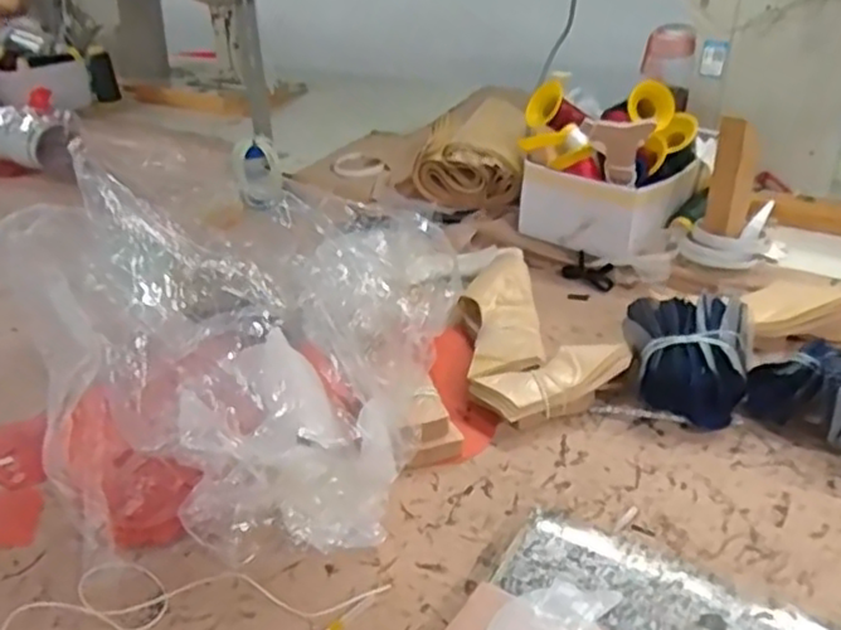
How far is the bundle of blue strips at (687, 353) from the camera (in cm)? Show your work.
Edge pixels: (704, 293), (705, 429)
Actual size ≈ 12.5 cm
Size in the image = √((705 - 704)² + (429 - 293)²) = 136 px
Focal length ≈ 750 px
Distance from the camera = focal length × actual size / size in the image = 750 × 12.5 / 136 = 68.9 cm
